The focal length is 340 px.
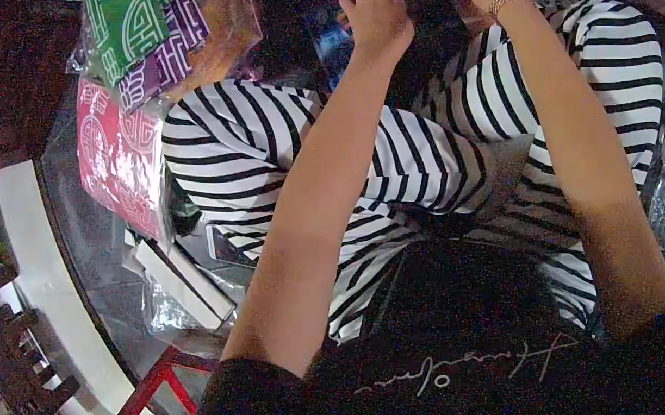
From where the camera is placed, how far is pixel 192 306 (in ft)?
2.539

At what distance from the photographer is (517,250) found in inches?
12.94

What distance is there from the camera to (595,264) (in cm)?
21.5

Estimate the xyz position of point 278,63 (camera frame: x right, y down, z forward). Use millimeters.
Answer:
(-85, -213, 464)

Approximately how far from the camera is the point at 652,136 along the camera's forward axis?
23.4 centimetres

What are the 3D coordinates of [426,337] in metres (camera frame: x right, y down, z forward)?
(0.093, 0.133, 0.313)

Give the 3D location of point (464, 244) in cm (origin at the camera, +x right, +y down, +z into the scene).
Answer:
(14.8, 4.2, 35.6)

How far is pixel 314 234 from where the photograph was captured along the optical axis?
0.985 ft

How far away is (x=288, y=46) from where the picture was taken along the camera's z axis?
0.462 metres

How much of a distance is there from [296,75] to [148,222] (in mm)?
423

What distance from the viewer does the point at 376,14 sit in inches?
13.53

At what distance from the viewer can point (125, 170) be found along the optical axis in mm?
571

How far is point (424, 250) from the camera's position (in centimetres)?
36.9

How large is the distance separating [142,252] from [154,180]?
296mm
